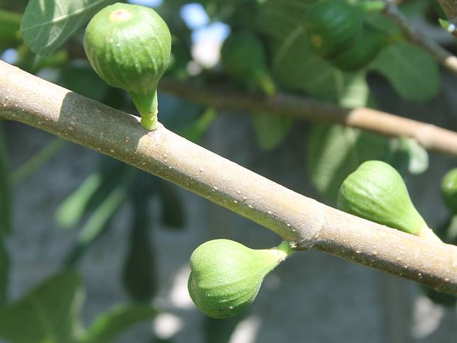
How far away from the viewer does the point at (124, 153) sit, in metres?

0.353 metres from the camera.

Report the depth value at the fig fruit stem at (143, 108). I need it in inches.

Looks like 14.2 inches.

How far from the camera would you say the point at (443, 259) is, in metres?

It's 0.376 metres away.

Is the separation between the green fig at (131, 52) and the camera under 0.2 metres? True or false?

False.

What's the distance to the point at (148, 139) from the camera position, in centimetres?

The camera is 35.5 centimetres from the point at (148, 139).

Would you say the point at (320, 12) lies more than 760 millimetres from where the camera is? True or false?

False.

